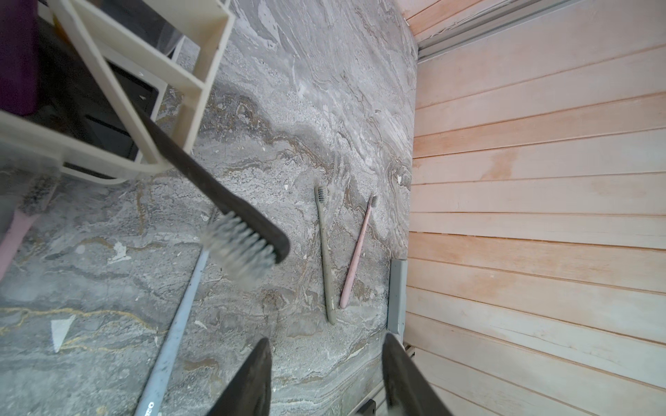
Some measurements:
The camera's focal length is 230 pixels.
Measured from the camera, the closer of the toothbrush holder located at (194, 118) and point (448, 48) is the toothbrush holder located at (194, 118).
The range from the camera to the dark toothbrush located at (202, 177) is 79 mm.
Point (594, 187) sits 418 mm from the camera.
From the toothbrush holder located at (194, 118) to the dark toothbrush located at (202, 177) it is 27 mm.
Comparing point (503, 159) and point (265, 126), the more distant object is point (503, 159).
